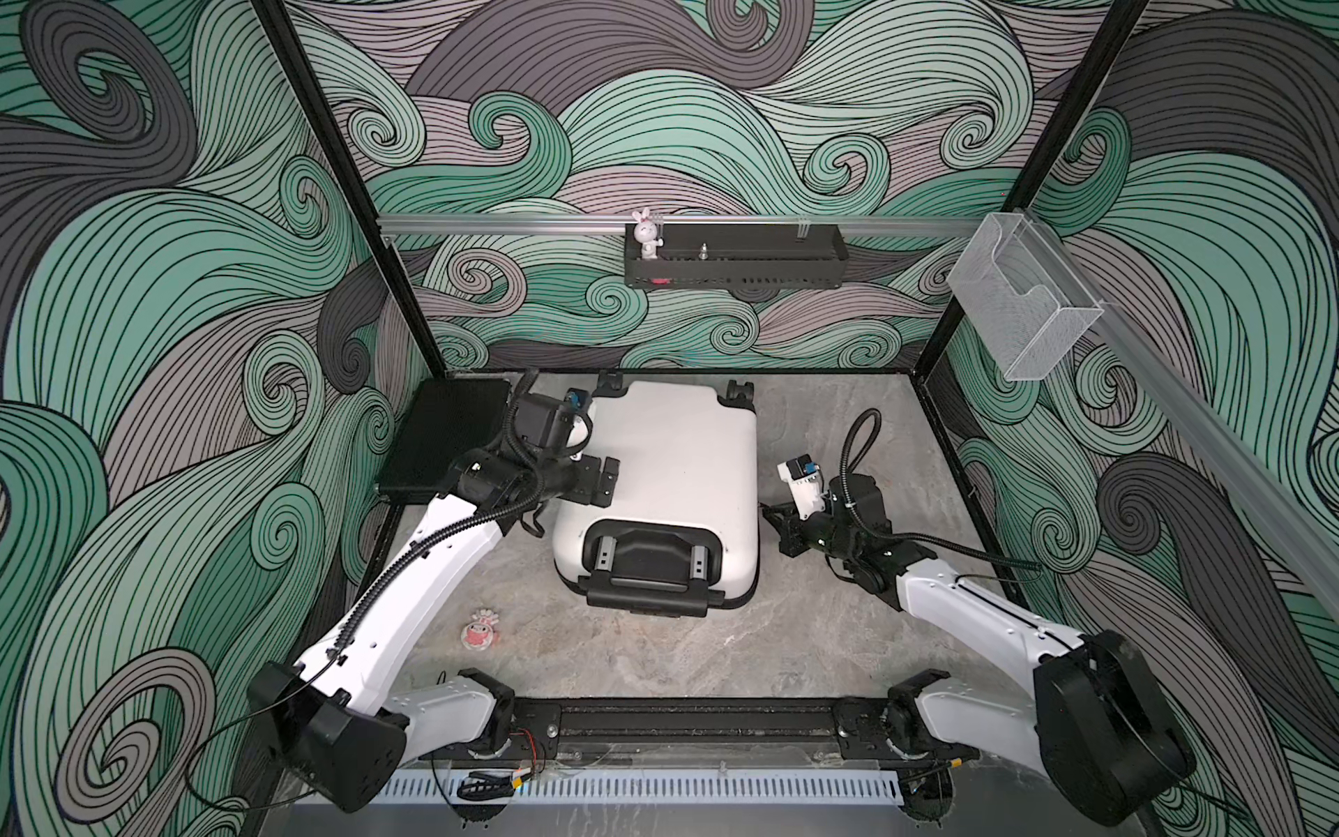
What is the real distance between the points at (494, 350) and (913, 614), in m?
1.023
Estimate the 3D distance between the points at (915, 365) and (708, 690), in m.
0.921
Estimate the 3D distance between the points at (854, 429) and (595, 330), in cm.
68.5
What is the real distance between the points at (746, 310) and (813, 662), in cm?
72.6
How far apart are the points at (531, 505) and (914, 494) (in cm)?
83.1
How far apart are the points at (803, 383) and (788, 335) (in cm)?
12.1
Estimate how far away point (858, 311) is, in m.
1.142
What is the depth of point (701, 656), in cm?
82.1
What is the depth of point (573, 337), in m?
1.251
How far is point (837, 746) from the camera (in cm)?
73.4
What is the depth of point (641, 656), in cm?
82.1
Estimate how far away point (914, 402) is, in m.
1.181
